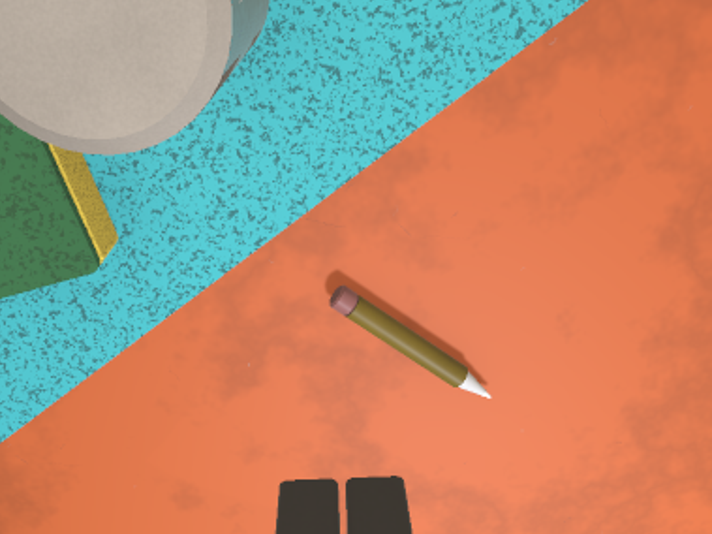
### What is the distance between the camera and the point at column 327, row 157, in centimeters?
Roughly 27.0 centimeters.

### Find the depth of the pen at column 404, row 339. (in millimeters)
Roughly 294 millimeters.

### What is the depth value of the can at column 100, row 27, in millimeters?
Roughly 121 millimeters.

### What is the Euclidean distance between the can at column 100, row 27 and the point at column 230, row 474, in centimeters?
Roughly 25.4 centimeters.

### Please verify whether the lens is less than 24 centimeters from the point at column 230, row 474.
No.

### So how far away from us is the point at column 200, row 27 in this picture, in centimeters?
Roughly 12.2 centimeters.

